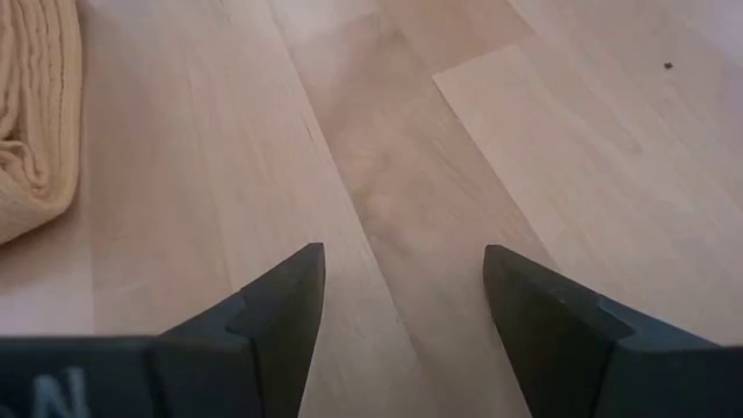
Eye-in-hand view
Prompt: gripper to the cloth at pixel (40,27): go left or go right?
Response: left

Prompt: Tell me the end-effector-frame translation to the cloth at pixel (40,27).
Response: 6.5in to the left, then 2.9in up, then 3.7in forward

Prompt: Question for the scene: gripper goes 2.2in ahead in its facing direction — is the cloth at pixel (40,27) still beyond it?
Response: yes

